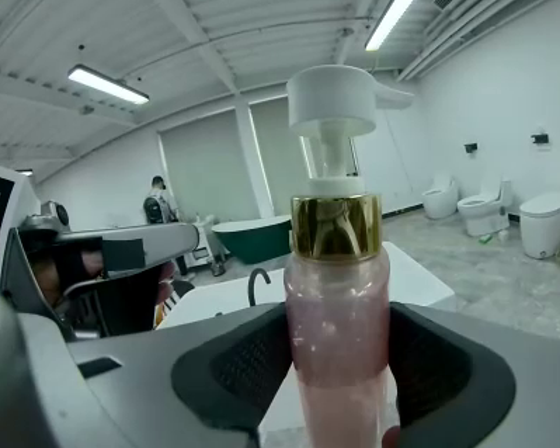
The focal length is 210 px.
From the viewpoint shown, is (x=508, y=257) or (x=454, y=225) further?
(x=454, y=225)

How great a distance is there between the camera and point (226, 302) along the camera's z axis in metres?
1.278

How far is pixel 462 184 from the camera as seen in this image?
8.111 feet

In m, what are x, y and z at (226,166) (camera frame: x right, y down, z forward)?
(-0.934, -0.961, 3.642)

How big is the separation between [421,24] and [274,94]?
2.535 m

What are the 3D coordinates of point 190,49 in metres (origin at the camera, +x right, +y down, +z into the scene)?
(-1.004, -1.657, 1.744)

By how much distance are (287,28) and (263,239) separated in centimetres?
274.6

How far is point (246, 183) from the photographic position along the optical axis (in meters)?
3.656

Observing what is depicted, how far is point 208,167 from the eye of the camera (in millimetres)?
3688

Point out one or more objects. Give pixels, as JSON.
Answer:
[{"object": "bottle", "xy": [337, 311]}]

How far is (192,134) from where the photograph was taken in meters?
3.612

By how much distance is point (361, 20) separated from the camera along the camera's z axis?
1.513 m

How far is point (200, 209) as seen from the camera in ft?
12.661

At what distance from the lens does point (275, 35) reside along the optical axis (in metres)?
2.048

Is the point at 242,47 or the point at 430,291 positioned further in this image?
the point at 242,47

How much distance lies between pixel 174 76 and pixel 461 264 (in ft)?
13.292

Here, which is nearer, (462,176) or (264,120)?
(462,176)

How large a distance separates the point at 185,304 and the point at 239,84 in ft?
10.263
